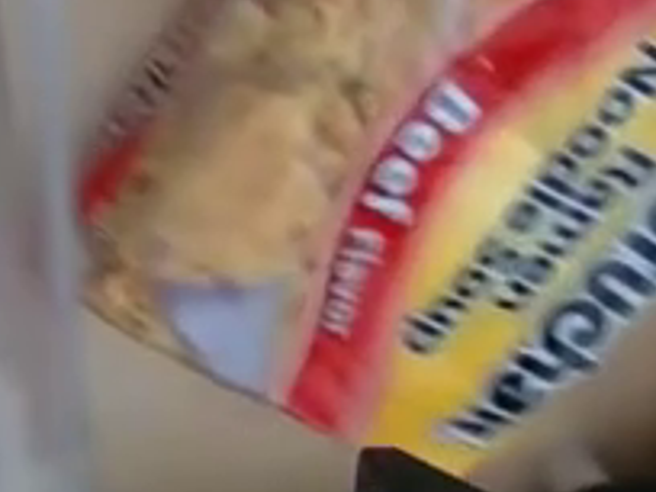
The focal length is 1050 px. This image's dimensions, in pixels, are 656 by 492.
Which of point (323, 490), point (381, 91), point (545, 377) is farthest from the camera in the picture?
point (323, 490)

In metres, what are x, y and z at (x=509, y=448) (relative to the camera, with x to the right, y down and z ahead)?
(0.040, 0.047, 0.259)

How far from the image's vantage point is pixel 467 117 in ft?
0.64

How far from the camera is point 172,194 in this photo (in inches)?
7.81

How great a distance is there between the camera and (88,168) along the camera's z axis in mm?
207

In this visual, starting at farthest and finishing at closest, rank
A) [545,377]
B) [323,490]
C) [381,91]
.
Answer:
1. [323,490]
2. [545,377]
3. [381,91]

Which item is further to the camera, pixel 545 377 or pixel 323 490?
pixel 323 490

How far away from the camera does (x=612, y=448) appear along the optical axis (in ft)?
0.88

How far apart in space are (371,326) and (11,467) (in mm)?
96

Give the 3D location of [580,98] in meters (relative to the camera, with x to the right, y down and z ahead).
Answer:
(0.041, -0.025, 0.198)

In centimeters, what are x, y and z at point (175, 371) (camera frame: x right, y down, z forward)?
(-3.4, 2.8, 23.6)

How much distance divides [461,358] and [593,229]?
33mm

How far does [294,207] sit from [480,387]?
0.180 ft

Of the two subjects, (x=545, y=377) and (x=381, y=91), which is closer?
(x=381, y=91)

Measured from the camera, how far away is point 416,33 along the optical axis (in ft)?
0.62

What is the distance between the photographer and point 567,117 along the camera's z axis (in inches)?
7.84

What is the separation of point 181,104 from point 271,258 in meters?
0.03

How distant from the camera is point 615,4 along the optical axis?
0.19 metres

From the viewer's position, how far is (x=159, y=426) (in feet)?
0.80

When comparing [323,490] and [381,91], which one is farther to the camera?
[323,490]

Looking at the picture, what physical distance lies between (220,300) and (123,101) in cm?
4.4

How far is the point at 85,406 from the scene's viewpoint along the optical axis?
237mm
